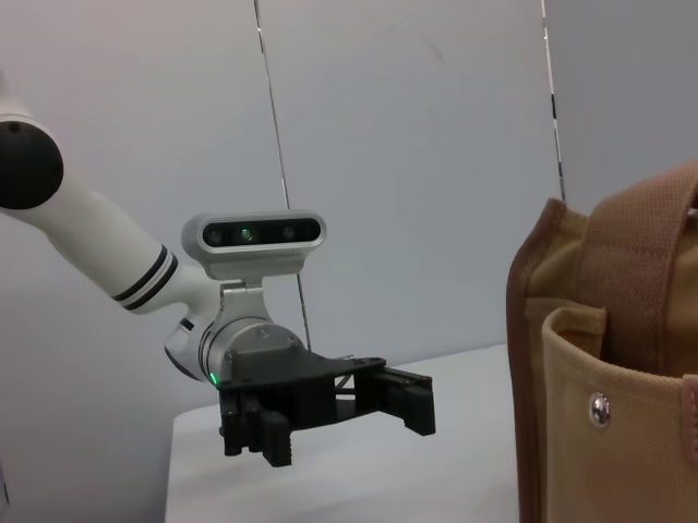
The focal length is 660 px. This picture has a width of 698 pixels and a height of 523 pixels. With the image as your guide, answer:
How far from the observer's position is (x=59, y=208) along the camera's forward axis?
464mm

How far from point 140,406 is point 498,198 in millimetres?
573

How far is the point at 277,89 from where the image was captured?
2.876ft

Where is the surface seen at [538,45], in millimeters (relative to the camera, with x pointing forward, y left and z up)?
(965, -263, 316)

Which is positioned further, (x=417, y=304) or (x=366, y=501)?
(x=417, y=304)

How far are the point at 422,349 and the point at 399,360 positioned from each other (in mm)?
38

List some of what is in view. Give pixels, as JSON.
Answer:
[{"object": "bag", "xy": [611, 372]}]

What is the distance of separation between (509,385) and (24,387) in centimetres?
58.8

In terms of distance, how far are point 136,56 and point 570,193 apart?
0.629 meters

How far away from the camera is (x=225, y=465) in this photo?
2.137 ft

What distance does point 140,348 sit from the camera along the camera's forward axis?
2.774ft

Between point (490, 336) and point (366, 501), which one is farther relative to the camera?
point (490, 336)

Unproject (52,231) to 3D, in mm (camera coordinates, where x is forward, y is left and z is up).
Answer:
(474, 216, 23)

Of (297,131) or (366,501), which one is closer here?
(366,501)

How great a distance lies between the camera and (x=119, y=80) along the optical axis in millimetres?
826

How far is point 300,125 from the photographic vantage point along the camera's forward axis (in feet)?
2.914

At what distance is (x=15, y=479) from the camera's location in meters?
0.817

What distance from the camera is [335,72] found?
89.4 centimetres
